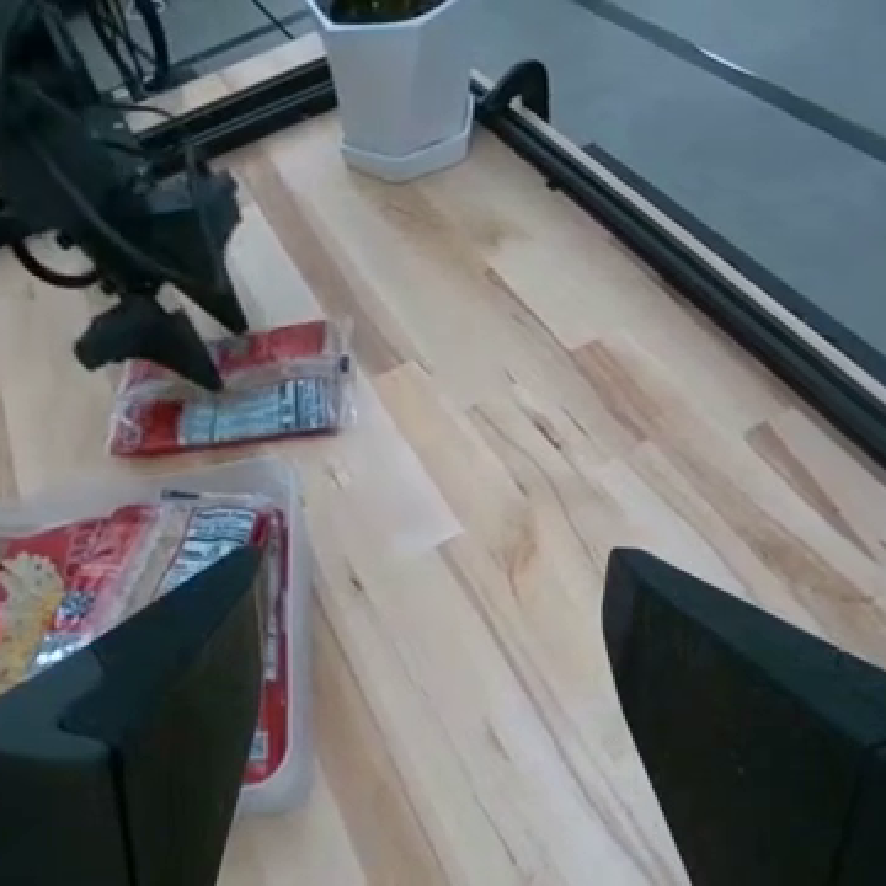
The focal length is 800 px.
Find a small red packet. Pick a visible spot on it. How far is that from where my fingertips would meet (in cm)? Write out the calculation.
Where the fingertips would meet: at (438, 583), depth ≈ 10.9 cm
Small red packet: at (284, 365), depth ≈ 59.3 cm
Forward = object depth − fingertip depth = 59.3 − 10.9 = 48.4 cm
Right of the fingertips ≈ -6.8 cm
Down from the fingertips ≈ -7.9 cm
Straight-line distance = √(forward² + right² + down²) = √(48.4² + (-6.8)² + (-7.9)²) = 49.5 cm
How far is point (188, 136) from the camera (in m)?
0.83
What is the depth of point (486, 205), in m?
0.69
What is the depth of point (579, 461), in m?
0.50
